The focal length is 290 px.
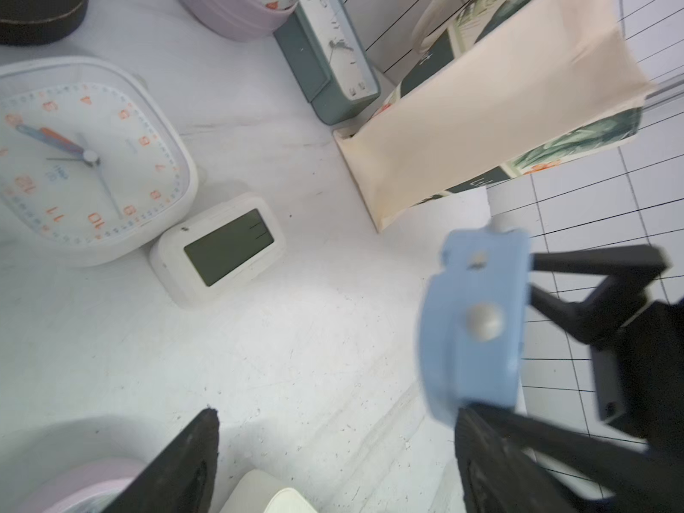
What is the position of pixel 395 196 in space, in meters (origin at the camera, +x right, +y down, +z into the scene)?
(0.065, -0.069, 0.356)

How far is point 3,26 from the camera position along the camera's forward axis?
0.15 m

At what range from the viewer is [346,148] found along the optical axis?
1.169 ft

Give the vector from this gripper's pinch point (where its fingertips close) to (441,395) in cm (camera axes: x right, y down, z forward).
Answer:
(4.6, 0.4, 2.9)

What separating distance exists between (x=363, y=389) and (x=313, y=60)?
0.33 metres

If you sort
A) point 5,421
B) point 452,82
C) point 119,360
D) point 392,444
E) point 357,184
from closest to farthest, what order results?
point 5,421 < point 119,360 < point 452,82 < point 392,444 < point 357,184

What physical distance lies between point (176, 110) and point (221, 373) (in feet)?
0.63

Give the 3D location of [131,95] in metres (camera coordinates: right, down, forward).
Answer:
(-0.122, -0.087, 0.161)

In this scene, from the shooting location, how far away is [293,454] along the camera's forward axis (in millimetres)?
235

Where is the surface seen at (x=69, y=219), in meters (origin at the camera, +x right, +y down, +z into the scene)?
(-0.137, -0.017, 0.138)

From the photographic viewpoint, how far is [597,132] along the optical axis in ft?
0.85

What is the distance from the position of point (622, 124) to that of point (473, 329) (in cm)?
26.4

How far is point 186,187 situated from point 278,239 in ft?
0.26

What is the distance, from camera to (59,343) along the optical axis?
14.9cm

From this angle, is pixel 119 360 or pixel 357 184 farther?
pixel 357 184

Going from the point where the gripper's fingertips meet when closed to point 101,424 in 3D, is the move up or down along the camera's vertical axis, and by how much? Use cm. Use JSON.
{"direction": "down", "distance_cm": 3.7}

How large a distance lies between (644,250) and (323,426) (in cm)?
25.4

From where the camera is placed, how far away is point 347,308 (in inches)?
12.42

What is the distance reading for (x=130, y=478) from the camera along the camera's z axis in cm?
13.4

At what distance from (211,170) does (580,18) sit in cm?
31.0

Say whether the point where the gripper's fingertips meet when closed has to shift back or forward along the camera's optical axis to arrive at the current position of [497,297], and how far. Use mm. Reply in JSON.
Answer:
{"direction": "forward", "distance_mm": 30}

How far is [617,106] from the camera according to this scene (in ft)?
0.79

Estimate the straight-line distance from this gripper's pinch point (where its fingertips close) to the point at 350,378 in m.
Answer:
0.21

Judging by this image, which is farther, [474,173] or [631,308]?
[474,173]

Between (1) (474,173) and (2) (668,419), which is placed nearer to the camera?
(2) (668,419)

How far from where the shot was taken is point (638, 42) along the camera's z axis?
0.50 meters

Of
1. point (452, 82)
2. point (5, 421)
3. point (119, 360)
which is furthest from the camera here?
point (452, 82)
